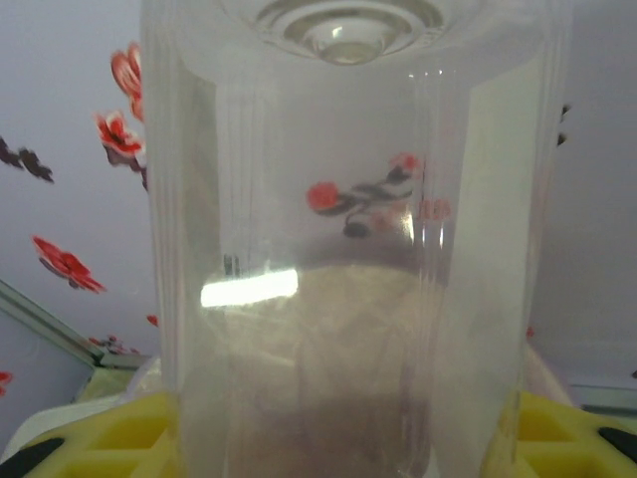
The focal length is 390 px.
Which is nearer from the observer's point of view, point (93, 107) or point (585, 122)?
point (585, 122)

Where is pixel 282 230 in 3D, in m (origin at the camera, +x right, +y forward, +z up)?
(-0.032, 0.321, 0.008)

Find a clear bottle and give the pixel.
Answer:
(348, 248)

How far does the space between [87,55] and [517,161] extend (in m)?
0.323

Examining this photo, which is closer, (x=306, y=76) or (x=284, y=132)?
(x=306, y=76)

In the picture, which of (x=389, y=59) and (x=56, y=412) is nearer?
(x=389, y=59)

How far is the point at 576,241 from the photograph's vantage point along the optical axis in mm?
298

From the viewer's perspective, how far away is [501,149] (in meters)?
0.269

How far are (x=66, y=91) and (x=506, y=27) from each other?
0.329 meters

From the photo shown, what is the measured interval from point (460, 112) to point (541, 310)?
0.216 metres

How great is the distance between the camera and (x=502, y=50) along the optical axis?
230 millimetres

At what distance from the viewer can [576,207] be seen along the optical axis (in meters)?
0.277

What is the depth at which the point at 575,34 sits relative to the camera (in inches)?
8.00

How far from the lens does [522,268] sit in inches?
12.90

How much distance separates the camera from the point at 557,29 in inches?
8.10

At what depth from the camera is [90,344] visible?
0.749m

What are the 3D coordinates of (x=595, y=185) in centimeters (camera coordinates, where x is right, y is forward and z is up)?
(18.7, 26.1, 3.7)

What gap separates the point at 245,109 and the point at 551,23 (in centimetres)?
19.6
